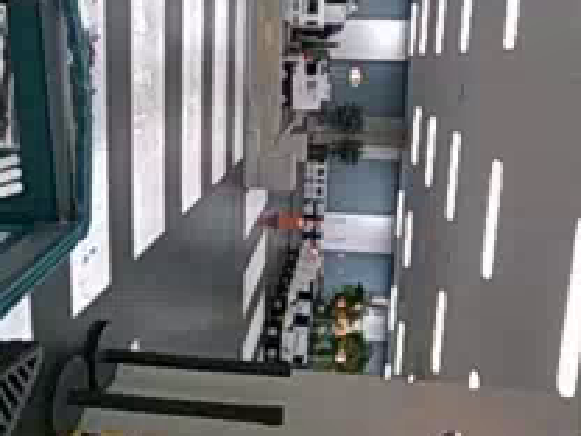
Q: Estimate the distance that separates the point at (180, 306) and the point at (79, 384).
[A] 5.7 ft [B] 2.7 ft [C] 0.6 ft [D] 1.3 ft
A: A
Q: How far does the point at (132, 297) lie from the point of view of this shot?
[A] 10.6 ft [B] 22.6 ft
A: A
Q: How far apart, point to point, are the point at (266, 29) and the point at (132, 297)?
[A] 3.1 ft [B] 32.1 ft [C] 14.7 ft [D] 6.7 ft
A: C
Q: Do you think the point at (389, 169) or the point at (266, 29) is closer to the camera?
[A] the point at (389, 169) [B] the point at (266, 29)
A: B
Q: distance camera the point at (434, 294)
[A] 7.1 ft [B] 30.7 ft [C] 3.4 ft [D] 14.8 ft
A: B
